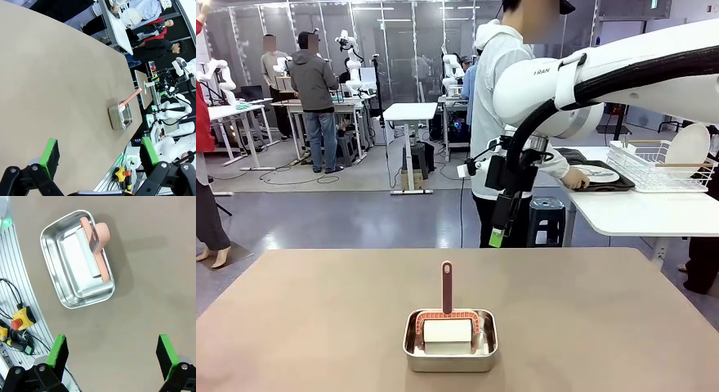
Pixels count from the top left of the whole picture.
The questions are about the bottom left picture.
(1) Which of these two is further from the camera: the pan located at (77, 260), the table located at (186, 268)?
a) the table
b) the pan
Solution: b
(2) Give me the depth of the spot at (32, 274).
a) 203mm
b) 420mm
Solution: b
(3) Along the viewing direction, how far away is the spot at (120, 262)?
a) 187mm
b) 339mm
Solution: b
(4) I want to know how far the spot at (62, 291) is from the camera.
a) 635mm
b) 1152mm
c) 350mm
d) 193mm
Solution: c
(5) Please compute the straight-line distance between the pan located at (77, 260) and the table located at (186, 268).
a) 115mm
b) 1082mm
c) 512mm
d) 242mm
Solution: d
(6) Give me the depth of the spot at (57, 217).
a) 542mm
b) 239mm
c) 817mm
d) 360mm
Solution: d
